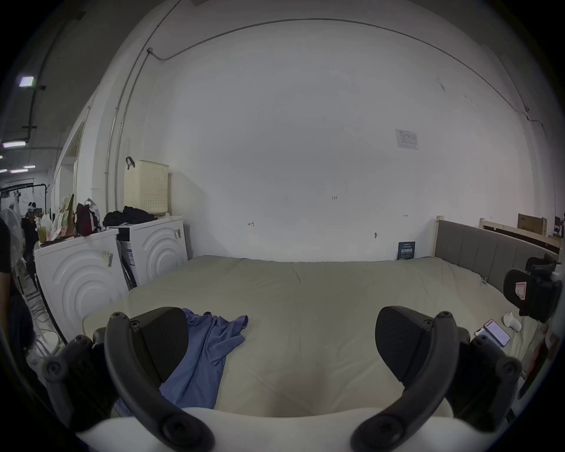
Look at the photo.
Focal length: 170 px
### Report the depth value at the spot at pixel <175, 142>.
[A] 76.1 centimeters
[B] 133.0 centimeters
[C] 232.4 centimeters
B

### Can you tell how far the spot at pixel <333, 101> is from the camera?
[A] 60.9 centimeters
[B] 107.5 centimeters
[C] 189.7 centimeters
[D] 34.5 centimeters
B

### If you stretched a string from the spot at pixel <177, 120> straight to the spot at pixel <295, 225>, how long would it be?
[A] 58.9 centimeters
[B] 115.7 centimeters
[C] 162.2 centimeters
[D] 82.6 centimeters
C

